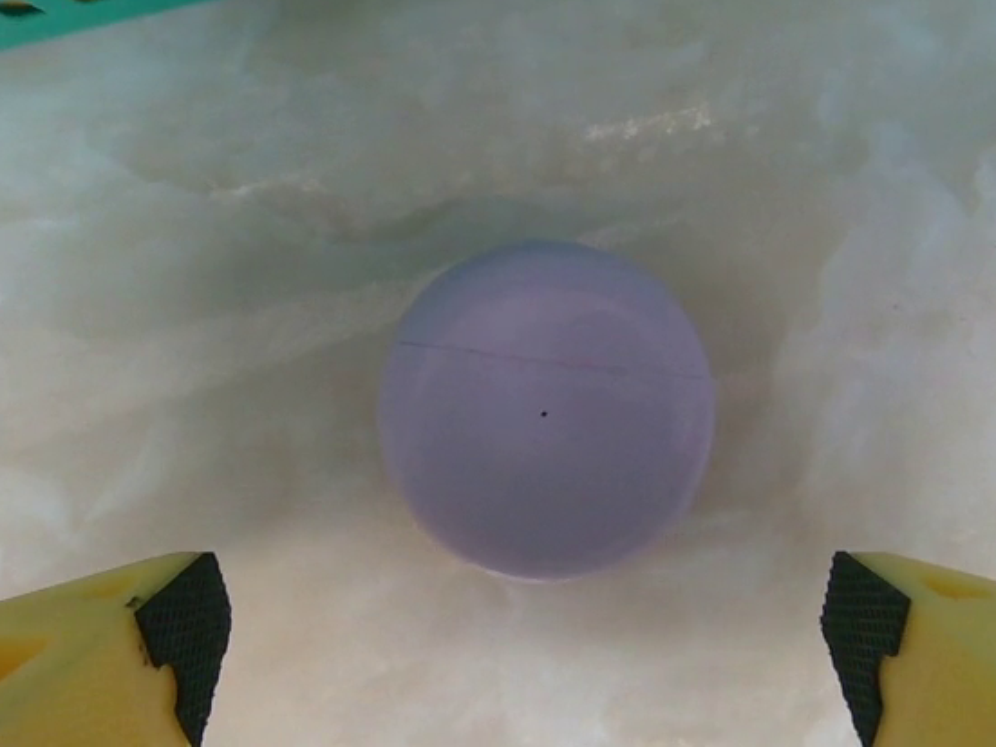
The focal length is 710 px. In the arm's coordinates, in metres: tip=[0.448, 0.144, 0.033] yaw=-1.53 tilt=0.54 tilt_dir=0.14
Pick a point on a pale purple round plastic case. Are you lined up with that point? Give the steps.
Pale purple round plastic case: pixel (550, 393)
Spot straight below the gripper: (533, 565)
Offset right in the picture: about 0.002 m
Offset up in the picture: about 0.026 m
Picture right, in the arm's axes = (cos(yaw), sin(yaw)) = (cos(-1.53), sin(-1.53)) = (0.041, -0.999)
Picture up, in the arm's axes = (-sin(yaw), cos(yaw)) = (0.999, 0.041)
Move = offset right * picture right + offset up * picture up = 0.002 * (0.041, -0.999) + 0.026 * (0.999, 0.041) = (0.026, -0.001) m
Target = tip + move = (0.448, 0.144) + (0.026, -0.001) = (0.474, 0.143) m
Distance to move = sqrt(0.026^2 + (-0.001)^2) = 0.026 m
Lined up (within 0.02 m)? 0.026 >= 0.02, so no
